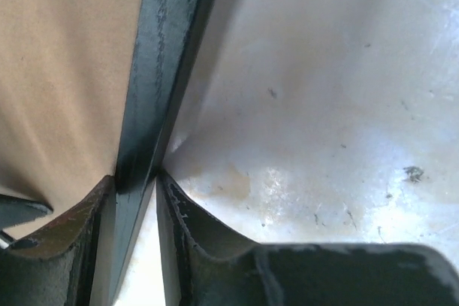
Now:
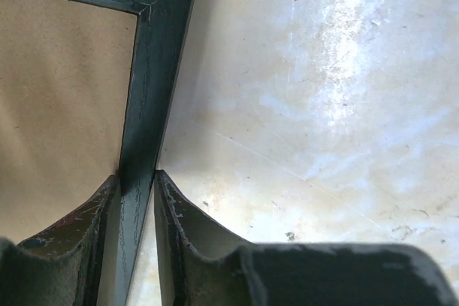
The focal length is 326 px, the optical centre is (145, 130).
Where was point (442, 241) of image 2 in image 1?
out of view
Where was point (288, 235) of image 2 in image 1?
[421, 168]
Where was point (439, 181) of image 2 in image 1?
out of view
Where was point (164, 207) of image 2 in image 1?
on the gripper
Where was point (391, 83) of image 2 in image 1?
out of view
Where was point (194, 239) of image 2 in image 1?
on the gripper
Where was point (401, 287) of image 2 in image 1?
on the gripper
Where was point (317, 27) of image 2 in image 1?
out of view
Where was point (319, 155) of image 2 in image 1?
out of view
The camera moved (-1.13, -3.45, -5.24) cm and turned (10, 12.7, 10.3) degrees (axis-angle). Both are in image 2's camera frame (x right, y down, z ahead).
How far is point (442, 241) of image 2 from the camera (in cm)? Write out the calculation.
Match in image 1: out of view, so can't triangulate
Estimated depth ~ 13.4 cm
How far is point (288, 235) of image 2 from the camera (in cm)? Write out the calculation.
Match in image 1: (421, 168)
Lens distortion: too large to triangulate
Estimated depth ~ 15.1 cm
